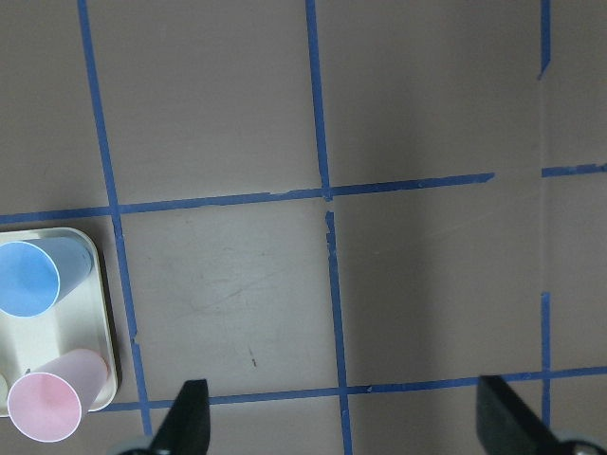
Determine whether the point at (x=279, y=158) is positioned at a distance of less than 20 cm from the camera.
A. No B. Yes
A. No
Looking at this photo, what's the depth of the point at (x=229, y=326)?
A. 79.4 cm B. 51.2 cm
B. 51.2 cm
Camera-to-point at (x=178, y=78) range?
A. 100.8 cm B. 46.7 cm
B. 46.7 cm
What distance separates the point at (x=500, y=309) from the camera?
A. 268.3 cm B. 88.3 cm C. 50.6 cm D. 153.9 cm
C. 50.6 cm
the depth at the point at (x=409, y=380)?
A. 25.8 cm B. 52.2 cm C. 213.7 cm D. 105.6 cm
B. 52.2 cm
